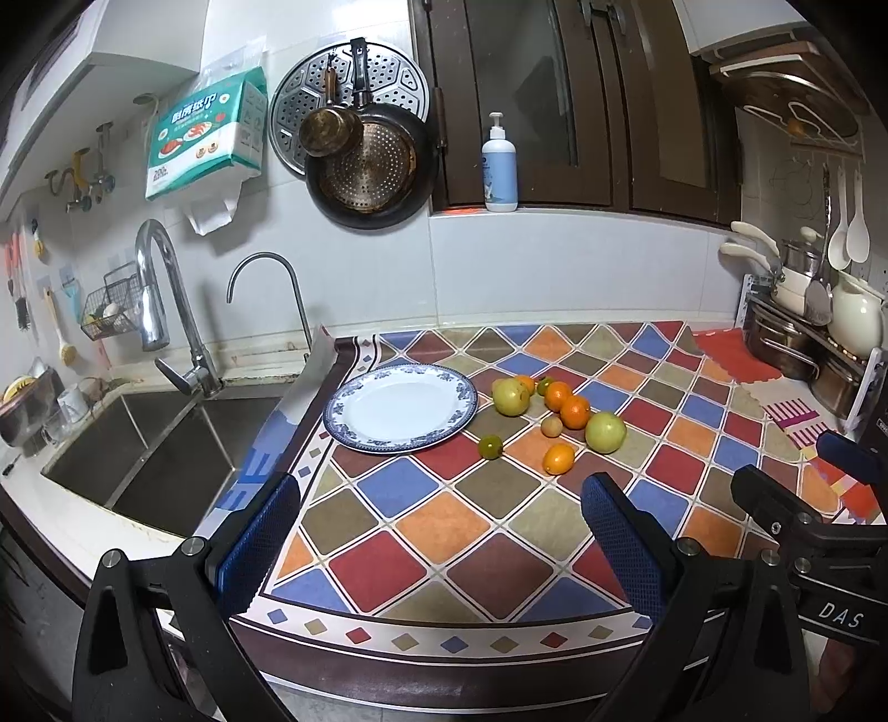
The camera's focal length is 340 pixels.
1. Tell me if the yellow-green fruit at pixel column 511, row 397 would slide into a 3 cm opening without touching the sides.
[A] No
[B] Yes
A
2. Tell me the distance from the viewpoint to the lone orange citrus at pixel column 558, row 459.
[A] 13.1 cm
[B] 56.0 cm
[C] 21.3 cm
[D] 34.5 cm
D
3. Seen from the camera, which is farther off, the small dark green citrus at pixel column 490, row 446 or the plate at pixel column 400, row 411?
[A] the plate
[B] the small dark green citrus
A
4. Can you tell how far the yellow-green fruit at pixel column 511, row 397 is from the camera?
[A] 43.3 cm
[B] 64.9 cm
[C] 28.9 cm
A
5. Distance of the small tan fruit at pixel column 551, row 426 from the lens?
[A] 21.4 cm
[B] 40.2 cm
B
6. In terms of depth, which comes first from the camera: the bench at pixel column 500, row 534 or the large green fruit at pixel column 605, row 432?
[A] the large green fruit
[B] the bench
B
